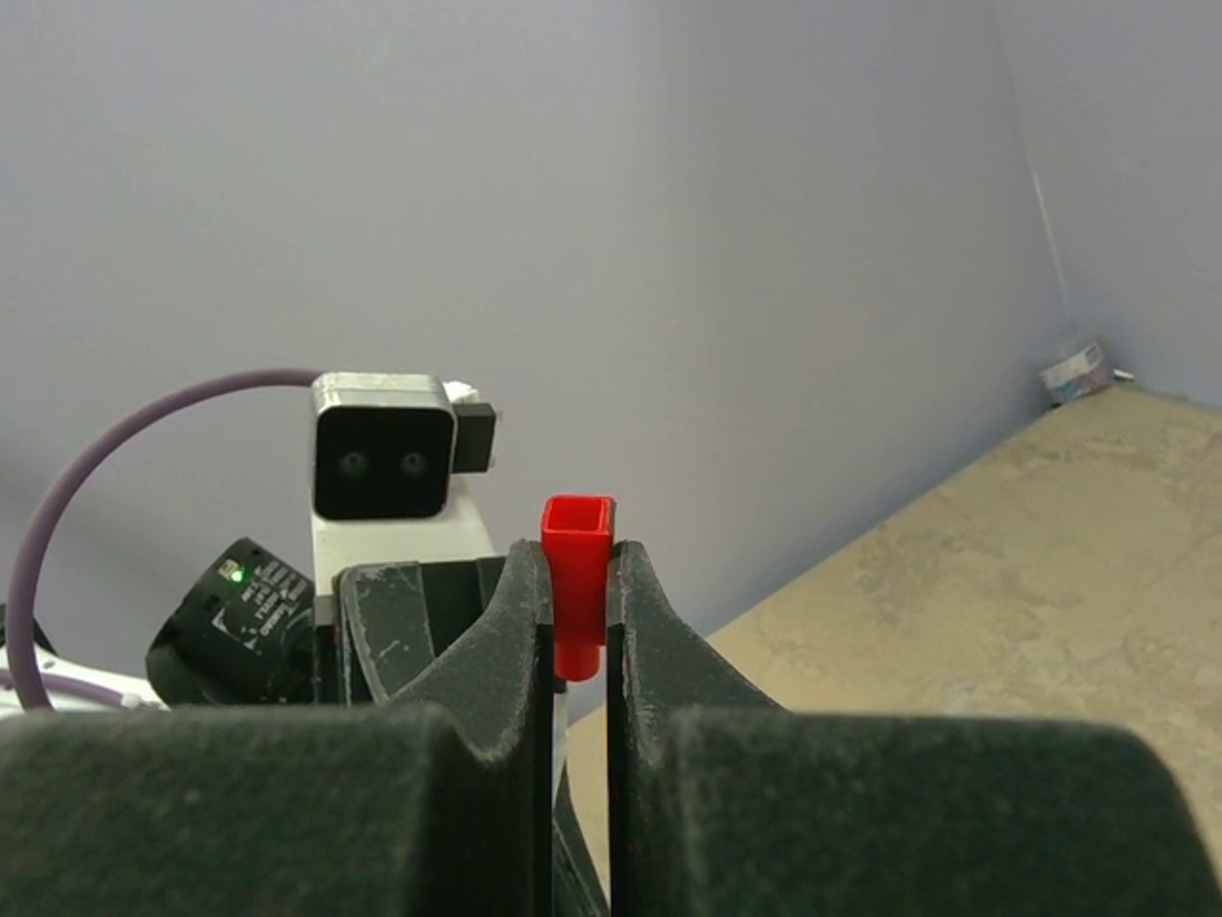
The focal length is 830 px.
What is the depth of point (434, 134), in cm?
62.7
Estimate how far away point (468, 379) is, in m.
0.690
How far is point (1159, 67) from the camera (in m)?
0.596
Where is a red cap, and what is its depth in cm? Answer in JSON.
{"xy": [579, 514], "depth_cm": 14.1}
